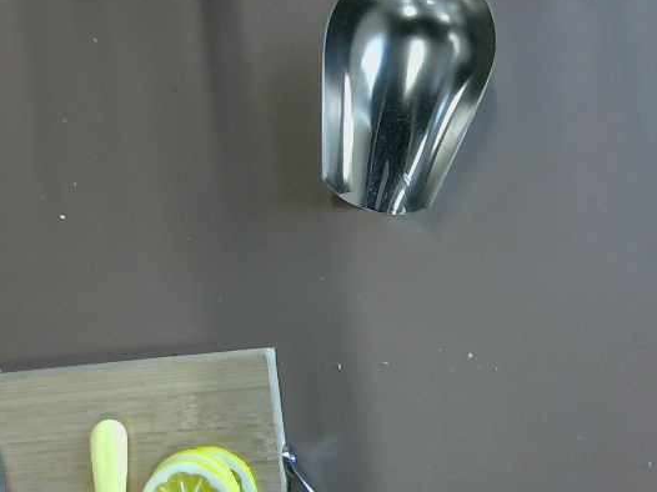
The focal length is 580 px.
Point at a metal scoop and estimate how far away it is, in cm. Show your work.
Pixel: (411, 30)
Opposite edges: (325, 48), (492, 57)
Apparent size = sqrt((492 - 325)^2 + (57 - 48)^2) = 167 px
Actual size: about 9.4 cm
Depth = focal length * actual size / apparent size = 580 * 9.4 / 167 = 32.6 cm
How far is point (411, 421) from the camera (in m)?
0.35
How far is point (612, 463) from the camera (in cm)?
34.2
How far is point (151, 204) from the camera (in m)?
0.38
